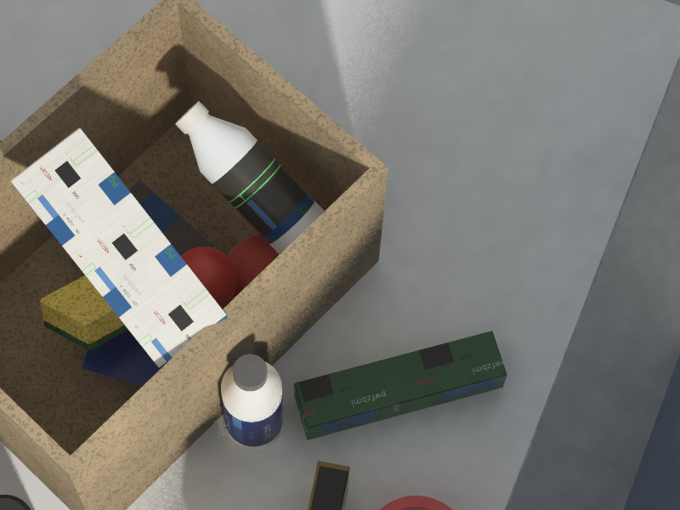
Measure the width of the bottle at (249, 178) from the image. Use cm. Just the number.
Answer: 6
Measure the width of the box at (118, 246) from the image. Use cm. Just the number.
Answer: 7
How long does the bottle at (249, 178) measure from end to end in cm? Just the number.
Answer: 15
